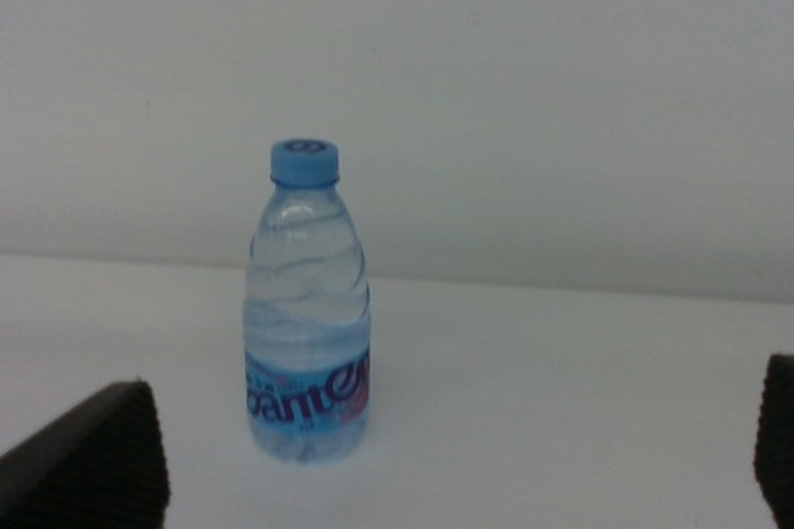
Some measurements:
Side to side, the width of the bottle is about 0.060 m.
The longest measurement of the bottle is around 0.167 m.
